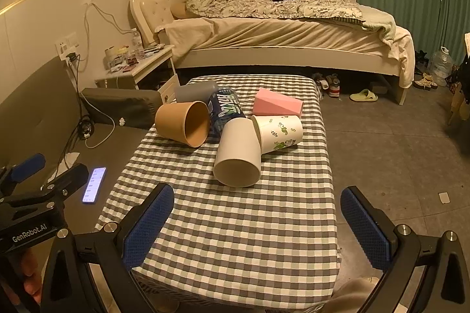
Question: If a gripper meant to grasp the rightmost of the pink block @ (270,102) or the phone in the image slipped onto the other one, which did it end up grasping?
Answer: the phone

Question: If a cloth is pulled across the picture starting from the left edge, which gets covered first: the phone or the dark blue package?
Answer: the phone

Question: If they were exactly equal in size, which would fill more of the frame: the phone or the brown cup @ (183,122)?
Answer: the brown cup

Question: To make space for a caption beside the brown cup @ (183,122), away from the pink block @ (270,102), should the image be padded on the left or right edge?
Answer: left

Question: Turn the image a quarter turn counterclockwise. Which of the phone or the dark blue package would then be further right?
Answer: the phone

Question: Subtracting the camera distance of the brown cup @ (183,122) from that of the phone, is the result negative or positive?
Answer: positive

